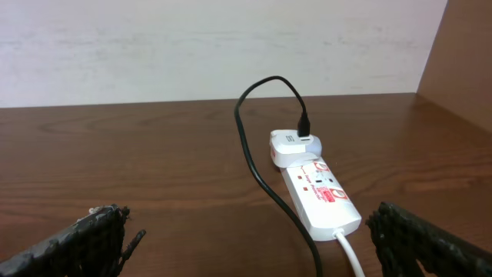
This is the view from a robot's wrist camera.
With 5.3 in more along my pointing direction, would I still be short of the white adapter at (296, 146)? Return a boolean.
Answer: True
With 4 in more along my pointing direction, would I still be short of the socket strip at (319, 188)? Return a boolean.
Answer: True
Which direction, left or right, aligns the end effector with the socket strip at (319, 188)? Answer in a sentence.
Answer: In this image, the socket strip at (319, 188) sits on the gripper's right.
Is the gripper's aim off the white adapter at (296, 146) by no more than 1.8 in? Return a boolean.
Answer: False
